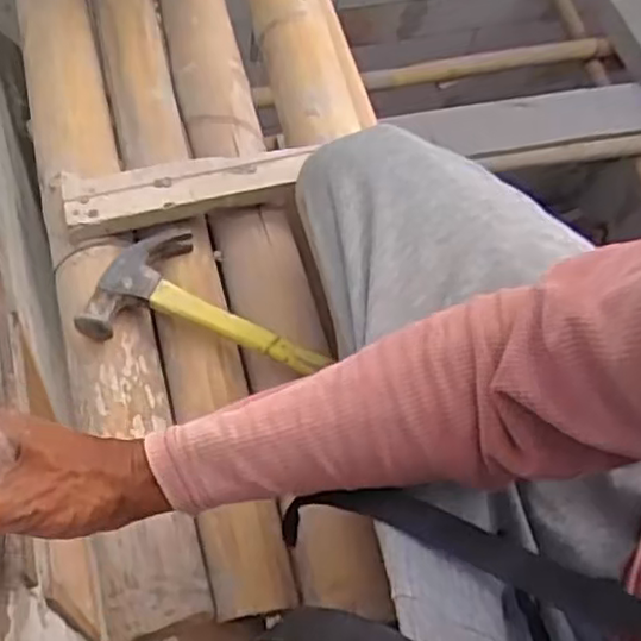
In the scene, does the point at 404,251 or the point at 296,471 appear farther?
the point at 404,251

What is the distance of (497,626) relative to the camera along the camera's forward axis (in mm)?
427

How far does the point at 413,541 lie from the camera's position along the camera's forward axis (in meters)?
0.446

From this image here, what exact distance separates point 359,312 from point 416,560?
0.520 feet

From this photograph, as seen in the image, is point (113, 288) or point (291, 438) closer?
point (291, 438)

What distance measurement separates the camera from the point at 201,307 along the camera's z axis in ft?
2.044

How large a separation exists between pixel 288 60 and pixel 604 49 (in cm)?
223.0

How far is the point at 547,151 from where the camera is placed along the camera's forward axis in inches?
93.21

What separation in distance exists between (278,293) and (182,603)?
10.76 inches

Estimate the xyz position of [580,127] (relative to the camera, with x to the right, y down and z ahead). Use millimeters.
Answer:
(765, -586, 2557)

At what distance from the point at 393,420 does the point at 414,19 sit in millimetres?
2559

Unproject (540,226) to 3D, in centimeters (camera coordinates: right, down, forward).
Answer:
(13.8, -6.2, 54.8)

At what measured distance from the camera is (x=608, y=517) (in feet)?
1.622

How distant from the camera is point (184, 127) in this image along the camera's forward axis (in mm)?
727

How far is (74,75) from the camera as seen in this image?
71.5 centimetres

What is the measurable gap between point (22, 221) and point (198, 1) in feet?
3.918

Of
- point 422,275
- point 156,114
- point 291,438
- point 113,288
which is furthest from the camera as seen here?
point 156,114

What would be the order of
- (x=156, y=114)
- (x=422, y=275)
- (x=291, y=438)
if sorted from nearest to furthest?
(x=291, y=438) → (x=422, y=275) → (x=156, y=114)

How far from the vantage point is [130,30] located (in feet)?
2.489

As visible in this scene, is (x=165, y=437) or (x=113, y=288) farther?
(x=113, y=288)

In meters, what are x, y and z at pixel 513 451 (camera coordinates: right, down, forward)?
(0.091, 0.063, 0.423)

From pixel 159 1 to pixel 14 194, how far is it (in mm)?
1189

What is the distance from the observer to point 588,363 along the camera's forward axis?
1.237 feet
